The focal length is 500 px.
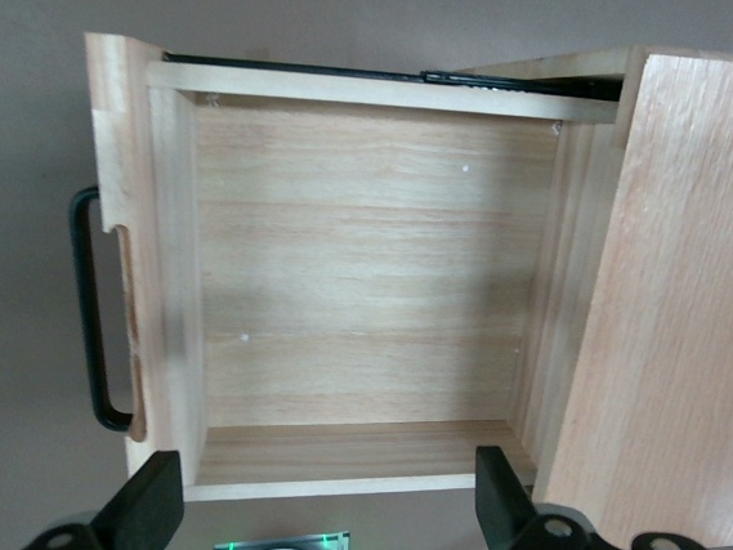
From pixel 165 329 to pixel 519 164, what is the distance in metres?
0.271

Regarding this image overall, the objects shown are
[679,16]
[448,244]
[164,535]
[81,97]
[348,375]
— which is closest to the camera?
[164,535]

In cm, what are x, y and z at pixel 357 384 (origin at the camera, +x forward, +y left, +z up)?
(41.7, 0.8, -9.1)

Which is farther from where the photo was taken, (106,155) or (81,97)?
(81,97)

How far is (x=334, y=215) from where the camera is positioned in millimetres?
364

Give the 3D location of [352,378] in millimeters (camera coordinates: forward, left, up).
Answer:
(415, 12, -85)

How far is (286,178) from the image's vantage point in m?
0.349

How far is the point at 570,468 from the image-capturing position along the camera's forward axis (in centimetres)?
32.5

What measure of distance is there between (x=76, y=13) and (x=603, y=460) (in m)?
0.595

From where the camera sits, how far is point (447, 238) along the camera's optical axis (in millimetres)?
384

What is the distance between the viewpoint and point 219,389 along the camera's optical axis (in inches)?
15.72

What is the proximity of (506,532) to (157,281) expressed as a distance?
22.9 centimetres

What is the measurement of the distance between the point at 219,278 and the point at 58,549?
27.8 cm

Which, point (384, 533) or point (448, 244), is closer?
point (448, 244)

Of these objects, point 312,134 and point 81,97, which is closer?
point 312,134

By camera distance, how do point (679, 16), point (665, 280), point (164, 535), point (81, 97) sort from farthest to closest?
point (679, 16) → point (81, 97) → point (665, 280) → point (164, 535)

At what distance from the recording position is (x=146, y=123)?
0.249 m

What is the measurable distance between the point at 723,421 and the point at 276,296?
321mm

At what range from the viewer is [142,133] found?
0.809ft

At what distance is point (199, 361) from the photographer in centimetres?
36.1

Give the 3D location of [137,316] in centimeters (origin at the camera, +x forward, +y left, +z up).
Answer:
(26.4, 12.2, -2.2)

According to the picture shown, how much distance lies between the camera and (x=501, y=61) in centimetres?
55.0

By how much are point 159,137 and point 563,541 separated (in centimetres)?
25.5
